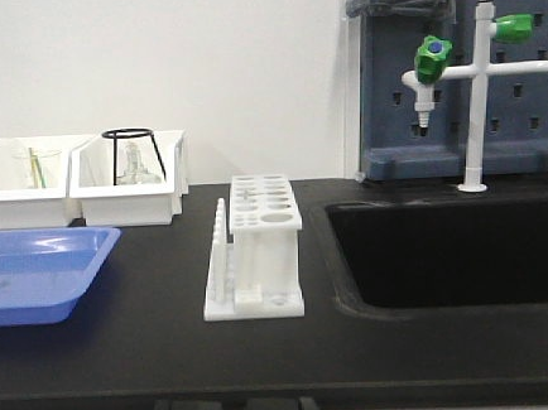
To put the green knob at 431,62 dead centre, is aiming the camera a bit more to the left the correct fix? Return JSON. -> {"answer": "no"}
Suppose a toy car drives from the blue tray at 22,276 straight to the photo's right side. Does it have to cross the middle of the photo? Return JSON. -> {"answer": "yes"}
